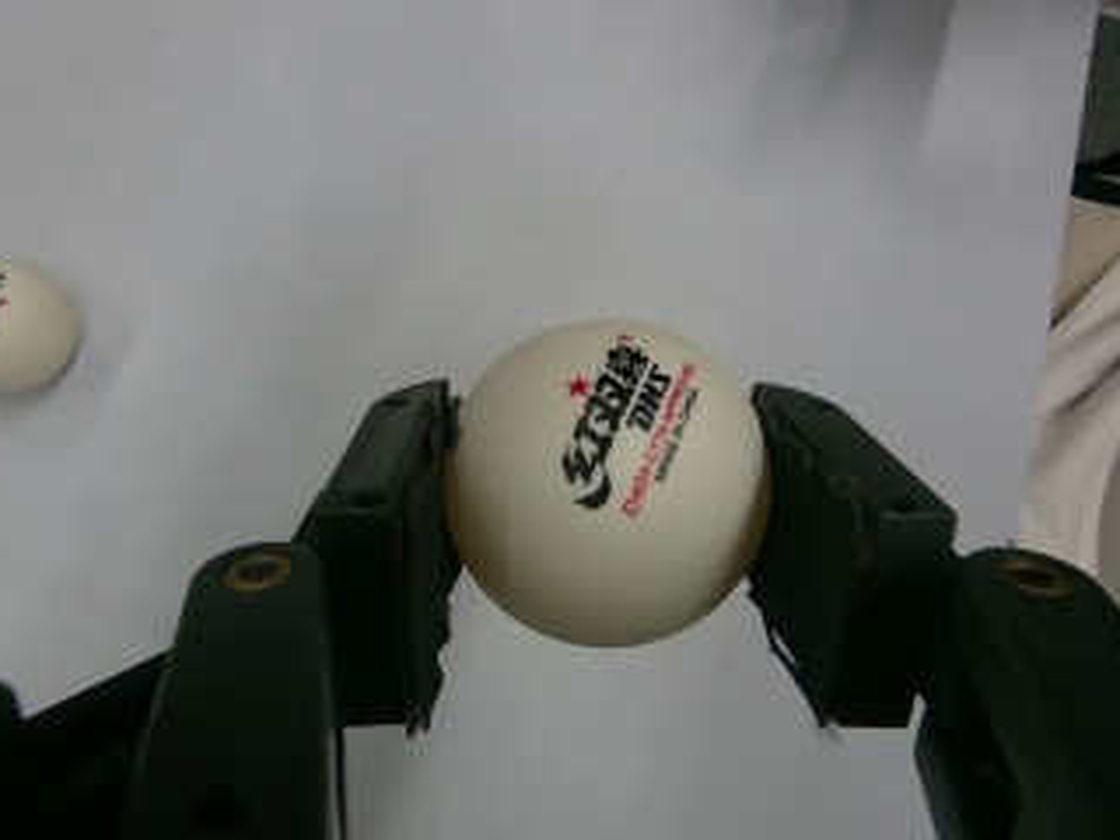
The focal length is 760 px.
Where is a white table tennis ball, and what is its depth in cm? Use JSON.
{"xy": [607, 474], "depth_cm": 7.5}
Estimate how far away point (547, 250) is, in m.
0.264
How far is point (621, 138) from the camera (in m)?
0.277
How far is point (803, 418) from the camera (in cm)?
8.6
